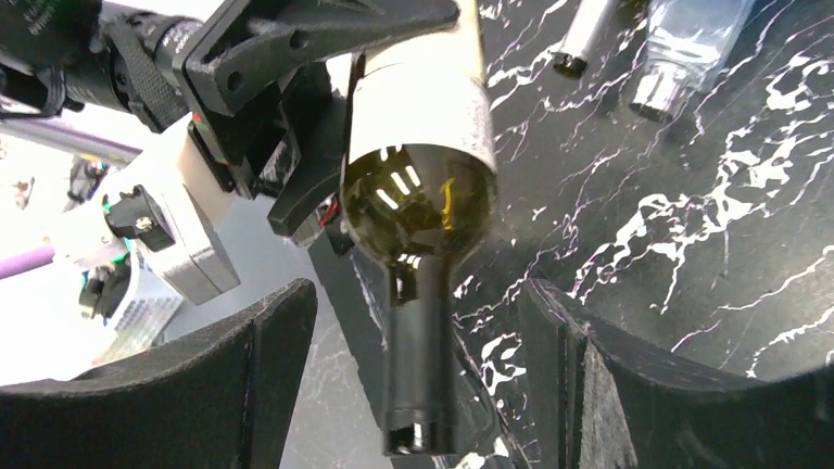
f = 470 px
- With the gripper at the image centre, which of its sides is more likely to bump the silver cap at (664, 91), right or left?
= right
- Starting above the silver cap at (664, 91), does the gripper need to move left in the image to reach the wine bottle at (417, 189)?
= yes
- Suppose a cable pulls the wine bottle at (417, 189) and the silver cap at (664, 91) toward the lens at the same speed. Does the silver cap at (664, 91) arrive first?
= no
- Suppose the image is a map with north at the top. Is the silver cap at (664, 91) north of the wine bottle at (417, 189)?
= yes
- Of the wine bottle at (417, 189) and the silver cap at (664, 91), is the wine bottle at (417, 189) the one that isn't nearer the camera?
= no
